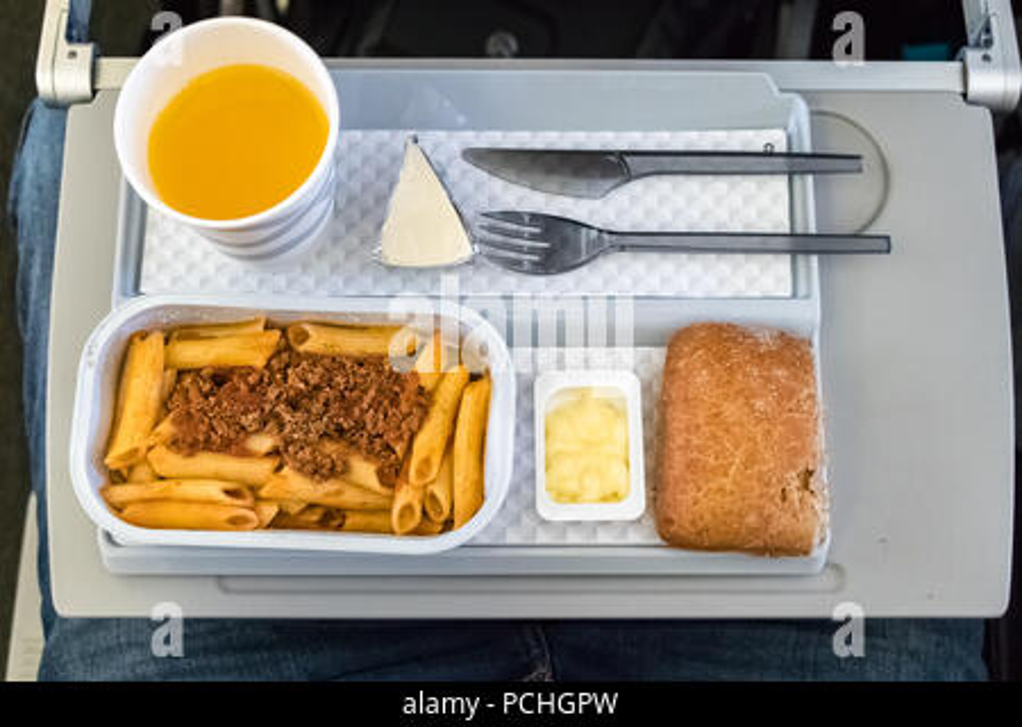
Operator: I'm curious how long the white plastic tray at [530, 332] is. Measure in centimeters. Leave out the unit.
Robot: 31.8
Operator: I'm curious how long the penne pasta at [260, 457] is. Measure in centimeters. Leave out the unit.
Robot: 14.5
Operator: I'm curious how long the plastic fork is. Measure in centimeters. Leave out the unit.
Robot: 17.0
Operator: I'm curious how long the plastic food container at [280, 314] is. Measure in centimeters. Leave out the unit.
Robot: 17.0
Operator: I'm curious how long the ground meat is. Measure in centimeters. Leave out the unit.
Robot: 10.2
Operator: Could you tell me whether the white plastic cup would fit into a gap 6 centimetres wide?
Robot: No
